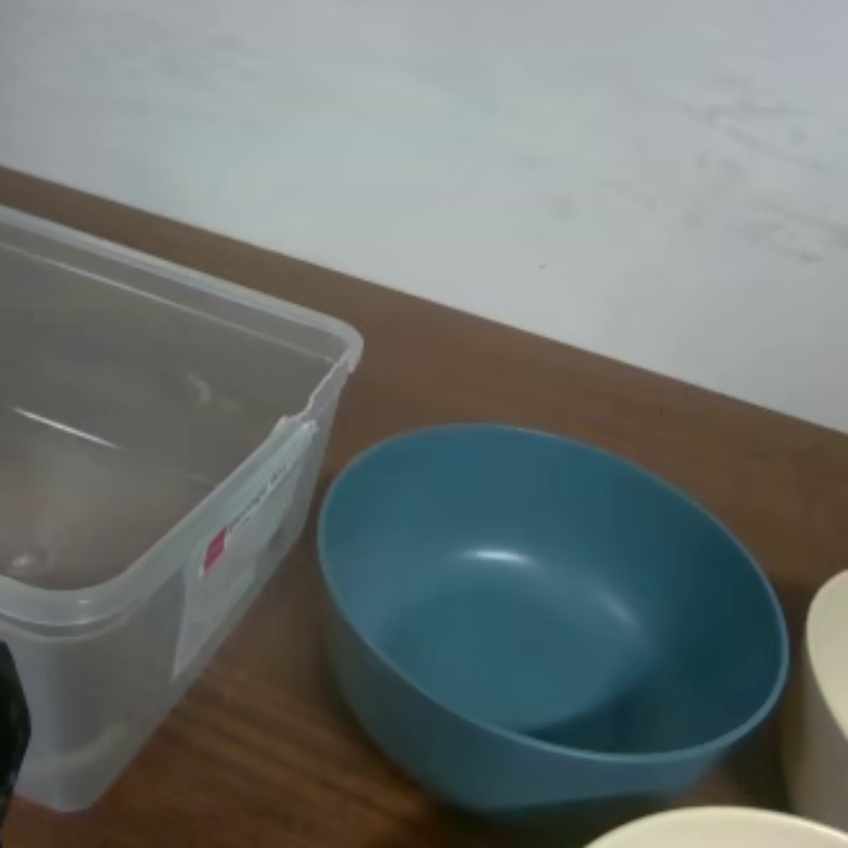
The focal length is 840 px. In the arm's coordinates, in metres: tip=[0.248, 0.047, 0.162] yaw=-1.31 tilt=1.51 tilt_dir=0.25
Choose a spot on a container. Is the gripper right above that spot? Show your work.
Container: at (50, 498)
Spot straight below the gripper: below the picture
Gap right in the picture ~ -0.134 m
Gap up in the picture ~ 0.226 m
Picture right, in the arm's axes = (cos(yaw), sin(yaw)) = (cos(-1.31), sin(-1.31)) = (0.258, -0.966)
Picture up, in the arm's axes = (-sin(yaw), cos(yaw)) = (0.966, 0.258)
Move = gap right * picture right + gap up * picture up = -0.134 * (0.258, -0.966) + 0.226 * (0.966, 0.258) = (0.184, 0.188) m
Target = tip + move = (0.248, 0.047) + (0.184, 0.188) = (0.432, 0.235) m
Length of the move = sqrt(0.184**2 + 0.188**2) = 0.263 m
Lined up (within 0.02 m)? 0.263 >= 0.02, so no
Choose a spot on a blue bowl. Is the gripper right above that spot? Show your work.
Blue bowl: at (558, 645)
Spot straight below the gripper: below the picture
Gap right in the picture ~ 0.090 m
Gap up in the picture ~ 0.189 m
Picture right, in the arm's axes = (cos(yaw), sin(yaw)) = (cos(-1.31), sin(-1.31)) = (0.258, -0.966)
Picture up, in the arm's axes = (-sin(yaw), cos(yaw)) = (0.966, 0.258)
Move = gap right * picture right + gap up * picture up = 0.090 * (0.258, -0.966) + 0.189 * (0.966, 0.258) = (0.206, -0.038) m
Target = tip + move = (0.248, 0.047) + (0.206, -0.038) = (0.454, 0.009) m
Length of the move = sqrt(0.206**2 + (-0.038)**2) = 0.209 m
Lined up (within 0.02 m)? 0.209 >= 0.02, so no
